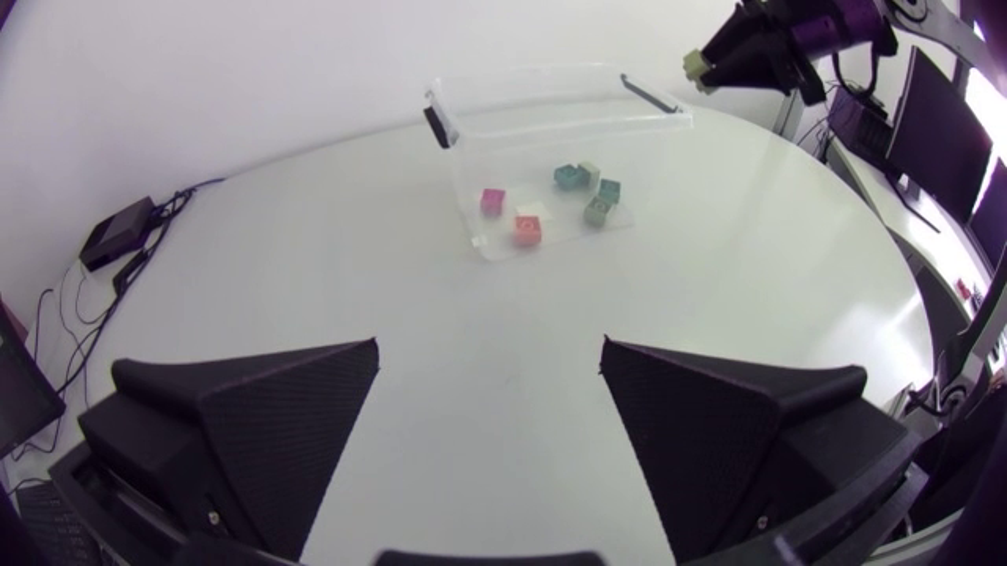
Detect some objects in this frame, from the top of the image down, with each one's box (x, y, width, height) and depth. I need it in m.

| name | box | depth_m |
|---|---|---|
| clear plastic container | [426, 64, 266, 195] | 0.284 |
| teal cube | [554, 165, 36, 25] | 0.354 |
| teal cube | [598, 179, 24, 25] | 0.396 |
| pink cube | [481, 189, 24, 26] | 0.350 |
| teal cube | [584, 197, 28, 31] | 0.422 |
| pink cube | [515, 215, 26, 30] | 0.410 |

